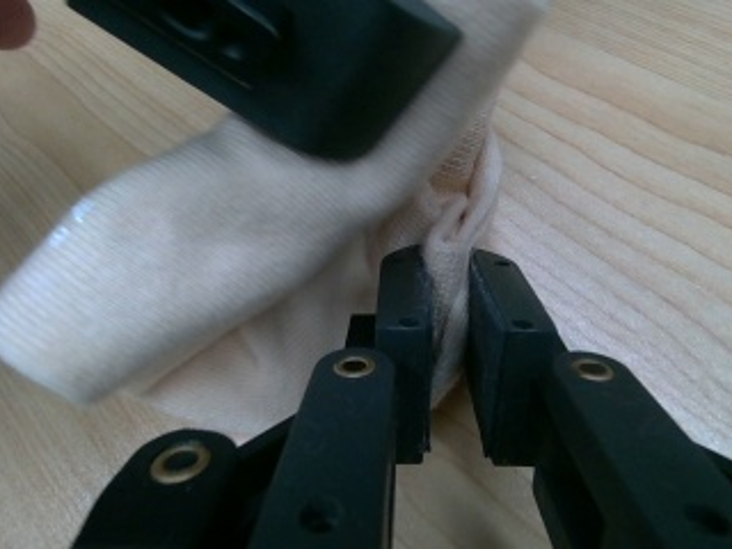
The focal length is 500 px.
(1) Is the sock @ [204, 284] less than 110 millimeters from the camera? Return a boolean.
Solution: True
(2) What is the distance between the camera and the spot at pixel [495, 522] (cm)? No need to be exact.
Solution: Depth: 9 centimeters.
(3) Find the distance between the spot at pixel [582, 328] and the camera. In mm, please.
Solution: The depth is 108 millimeters.
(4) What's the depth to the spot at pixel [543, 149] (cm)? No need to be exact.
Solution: The depth is 13 centimeters.
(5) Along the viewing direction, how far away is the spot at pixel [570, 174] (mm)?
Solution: The camera is 128 millimeters from the spot at pixel [570, 174].
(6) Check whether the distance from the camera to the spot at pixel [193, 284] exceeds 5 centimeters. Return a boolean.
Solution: True
